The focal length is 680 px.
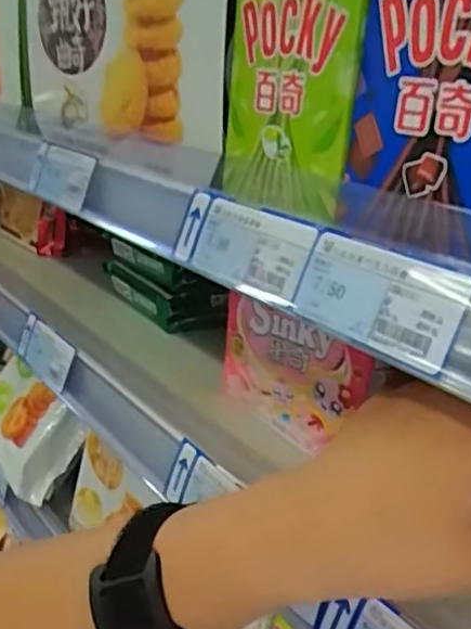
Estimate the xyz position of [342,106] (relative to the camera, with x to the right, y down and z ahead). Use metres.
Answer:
(0.043, -0.084, 0.278)

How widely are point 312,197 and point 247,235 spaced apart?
0.118 feet

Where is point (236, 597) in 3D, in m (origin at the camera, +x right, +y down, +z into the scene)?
(0.000, 0.112, 0.270)

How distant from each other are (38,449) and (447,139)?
0.54 metres

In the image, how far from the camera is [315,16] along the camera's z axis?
281mm

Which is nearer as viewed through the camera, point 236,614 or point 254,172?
point 236,614

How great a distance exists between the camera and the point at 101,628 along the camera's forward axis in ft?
0.96

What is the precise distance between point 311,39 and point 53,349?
0.36 meters

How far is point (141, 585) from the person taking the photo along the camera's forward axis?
284mm

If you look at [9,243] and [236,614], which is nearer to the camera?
[236,614]

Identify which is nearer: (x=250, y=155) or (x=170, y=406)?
(x=250, y=155)

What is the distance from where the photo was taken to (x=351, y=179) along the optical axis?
0.28 metres

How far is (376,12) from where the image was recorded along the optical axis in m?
0.26

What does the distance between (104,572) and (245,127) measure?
0.22m

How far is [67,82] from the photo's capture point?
1.696 feet

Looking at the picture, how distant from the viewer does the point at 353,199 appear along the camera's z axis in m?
0.28

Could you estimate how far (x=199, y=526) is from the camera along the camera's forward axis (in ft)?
0.97

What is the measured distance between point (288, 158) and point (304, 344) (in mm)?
138

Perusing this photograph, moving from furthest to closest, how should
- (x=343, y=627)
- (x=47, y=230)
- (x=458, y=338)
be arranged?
(x=47, y=230)
(x=343, y=627)
(x=458, y=338)

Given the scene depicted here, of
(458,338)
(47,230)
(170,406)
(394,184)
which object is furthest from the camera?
(47,230)

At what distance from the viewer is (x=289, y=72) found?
0.999ft

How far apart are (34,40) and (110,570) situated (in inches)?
16.26

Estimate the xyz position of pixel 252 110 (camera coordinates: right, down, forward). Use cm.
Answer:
(0.8, -9.9, 33.1)
